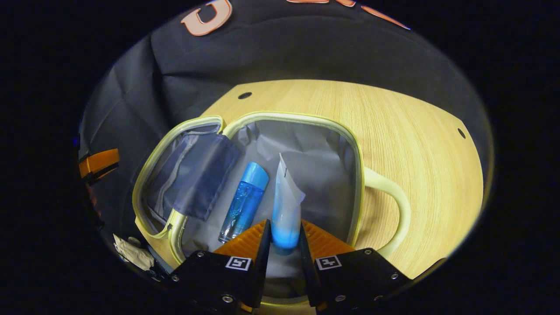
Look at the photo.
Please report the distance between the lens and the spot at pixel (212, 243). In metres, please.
Looks like 0.165m.
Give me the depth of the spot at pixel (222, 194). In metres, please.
The camera is 0.209m from the spot at pixel (222, 194).
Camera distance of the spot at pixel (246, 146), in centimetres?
About 26.0cm.
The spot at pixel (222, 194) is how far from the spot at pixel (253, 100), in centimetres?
Looks like 34.1cm.
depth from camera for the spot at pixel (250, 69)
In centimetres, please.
About 41.0cm.
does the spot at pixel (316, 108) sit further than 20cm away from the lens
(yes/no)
yes
